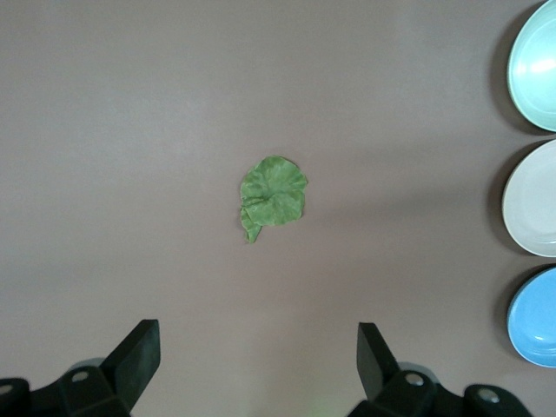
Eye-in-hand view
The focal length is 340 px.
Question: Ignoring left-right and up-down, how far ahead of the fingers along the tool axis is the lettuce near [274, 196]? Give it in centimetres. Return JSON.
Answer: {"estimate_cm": 37.7}

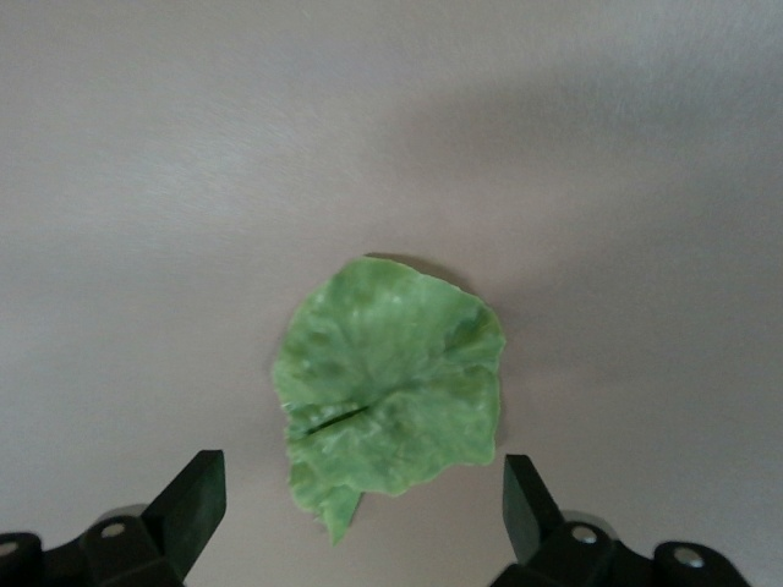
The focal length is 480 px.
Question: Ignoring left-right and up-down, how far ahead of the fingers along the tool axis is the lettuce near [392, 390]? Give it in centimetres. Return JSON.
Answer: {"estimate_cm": 4.6}

